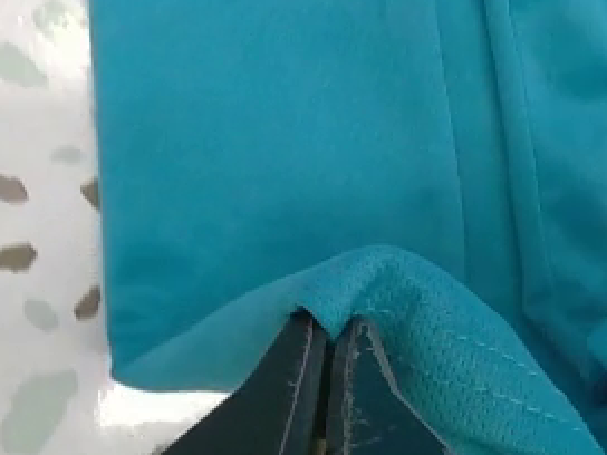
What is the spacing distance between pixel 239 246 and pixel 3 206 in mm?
68

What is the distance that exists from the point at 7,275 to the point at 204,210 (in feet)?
0.190

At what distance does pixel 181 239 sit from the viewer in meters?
0.262

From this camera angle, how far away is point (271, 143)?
266mm

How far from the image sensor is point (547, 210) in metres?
0.289

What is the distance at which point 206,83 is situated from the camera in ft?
0.854

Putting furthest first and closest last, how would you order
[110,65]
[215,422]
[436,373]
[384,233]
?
[384,233], [110,65], [436,373], [215,422]

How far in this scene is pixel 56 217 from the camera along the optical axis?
0.257m

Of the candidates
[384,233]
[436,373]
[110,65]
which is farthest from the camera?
[384,233]

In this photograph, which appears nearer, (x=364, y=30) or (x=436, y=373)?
(x=436, y=373)

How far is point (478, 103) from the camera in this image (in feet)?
0.935

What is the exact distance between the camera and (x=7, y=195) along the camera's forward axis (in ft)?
0.832

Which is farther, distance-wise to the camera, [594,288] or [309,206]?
[594,288]

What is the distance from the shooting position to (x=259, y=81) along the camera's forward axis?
26.4cm

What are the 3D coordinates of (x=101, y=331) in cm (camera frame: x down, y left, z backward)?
(3.0, 5.9, -26.3)

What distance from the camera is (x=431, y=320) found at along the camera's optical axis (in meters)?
0.152

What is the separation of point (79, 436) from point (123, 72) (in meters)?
0.107

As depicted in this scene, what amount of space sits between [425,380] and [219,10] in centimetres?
14.9

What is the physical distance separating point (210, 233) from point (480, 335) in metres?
0.125

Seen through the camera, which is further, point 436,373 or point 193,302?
point 193,302

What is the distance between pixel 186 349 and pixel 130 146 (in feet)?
0.199

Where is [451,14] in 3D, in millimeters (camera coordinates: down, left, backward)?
(-70, -49, -282)

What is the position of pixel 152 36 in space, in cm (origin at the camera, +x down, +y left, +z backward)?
(-5.6, 4.4, -25.6)
